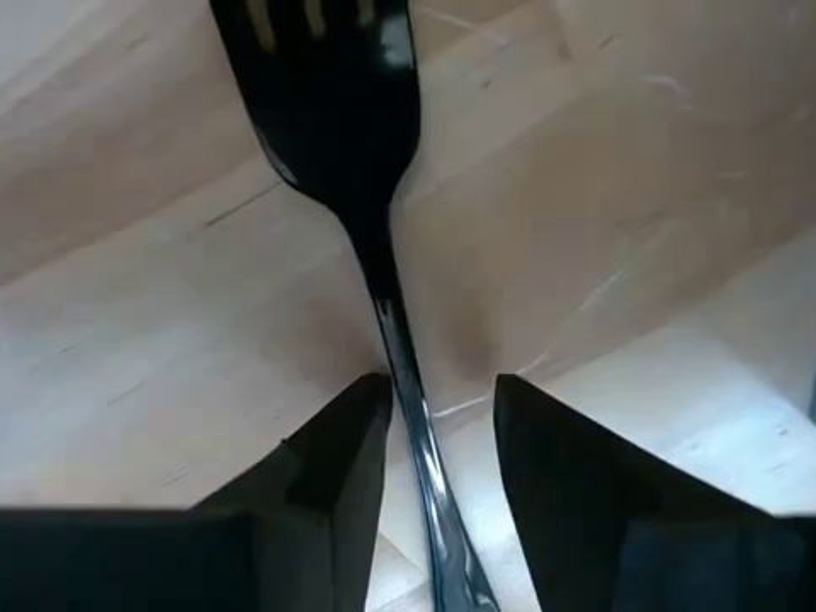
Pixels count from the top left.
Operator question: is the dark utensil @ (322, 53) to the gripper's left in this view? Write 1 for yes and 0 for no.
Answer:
1
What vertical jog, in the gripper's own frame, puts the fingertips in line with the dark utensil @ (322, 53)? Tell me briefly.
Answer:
6.1 cm up.
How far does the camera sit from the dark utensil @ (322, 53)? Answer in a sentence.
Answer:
It's 7.5 cm away.
